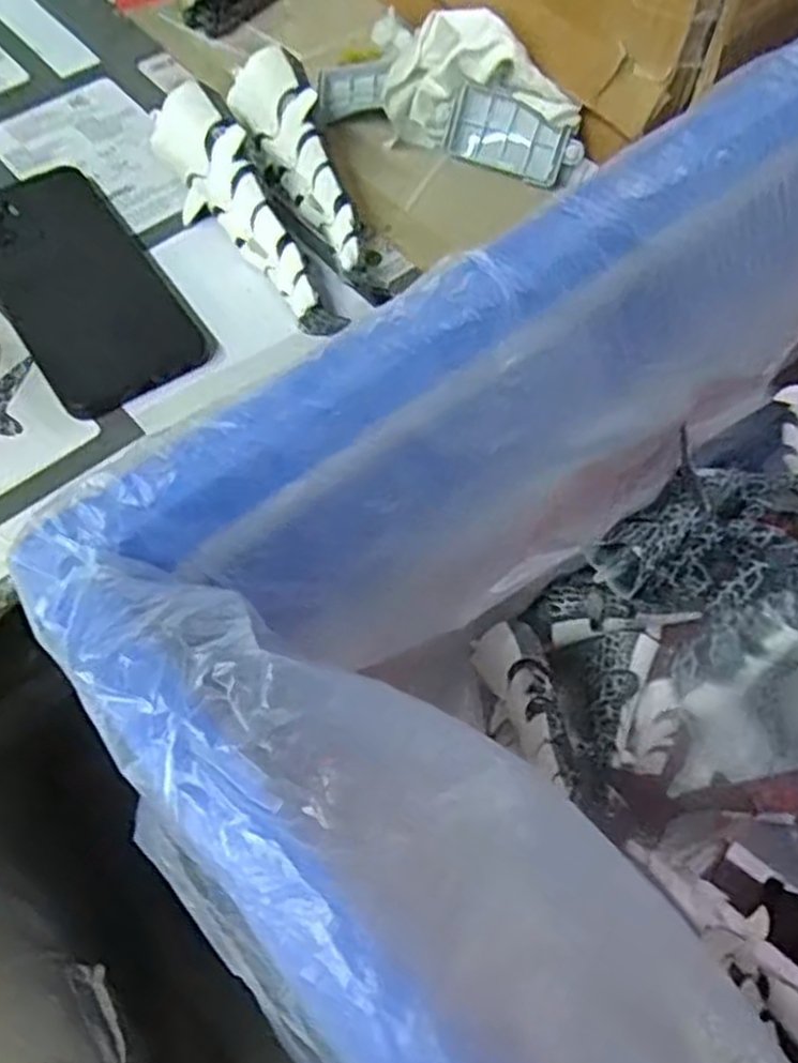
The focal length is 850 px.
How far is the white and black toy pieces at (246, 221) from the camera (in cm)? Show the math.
Edges: (182, 82), (318, 335)
Physical span ≈ 15.0 cm
Span in pixels = √((318 − 182)² + (335 − 82)²) = 287 px
Depth = focal length × physical span ÷ span in pixels = 850 × 15.0 ÷ 287 = 44.4 cm
